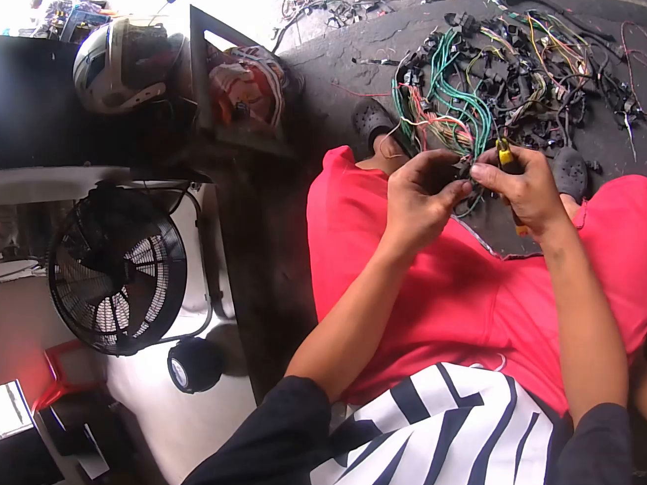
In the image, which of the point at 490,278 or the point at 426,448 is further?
the point at 490,278

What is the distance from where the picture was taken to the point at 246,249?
42.05 inches

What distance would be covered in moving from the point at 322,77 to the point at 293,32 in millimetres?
830

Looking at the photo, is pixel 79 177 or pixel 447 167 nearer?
pixel 447 167

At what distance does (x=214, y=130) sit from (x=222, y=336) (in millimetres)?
791

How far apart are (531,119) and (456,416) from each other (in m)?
0.80

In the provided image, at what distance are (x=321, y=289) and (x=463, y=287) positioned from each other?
189mm

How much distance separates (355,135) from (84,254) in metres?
1.02

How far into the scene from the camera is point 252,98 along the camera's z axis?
78.0 cm

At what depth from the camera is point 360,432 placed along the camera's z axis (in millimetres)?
318

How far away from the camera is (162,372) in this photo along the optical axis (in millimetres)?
1321

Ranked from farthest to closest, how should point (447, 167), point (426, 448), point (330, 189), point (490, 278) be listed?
1. point (330, 189)
2. point (490, 278)
3. point (447, 167)
4. point (426, 448)

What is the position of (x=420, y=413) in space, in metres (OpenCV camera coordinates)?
(0.118, 0.201, 0.309)

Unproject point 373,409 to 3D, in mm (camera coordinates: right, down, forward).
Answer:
(63, 202, 327)

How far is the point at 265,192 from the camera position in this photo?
41.19 inches

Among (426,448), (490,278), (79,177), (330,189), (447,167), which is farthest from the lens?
(79,177)

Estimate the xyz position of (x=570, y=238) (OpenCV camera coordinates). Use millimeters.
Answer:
(232, -8, 217)

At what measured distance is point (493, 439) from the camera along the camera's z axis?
0.727ft

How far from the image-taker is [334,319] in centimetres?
33.7

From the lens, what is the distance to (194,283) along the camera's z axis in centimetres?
113.7

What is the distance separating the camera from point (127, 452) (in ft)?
6.03

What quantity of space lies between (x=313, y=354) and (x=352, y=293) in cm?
8.3

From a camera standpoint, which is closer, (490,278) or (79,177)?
(490,278)
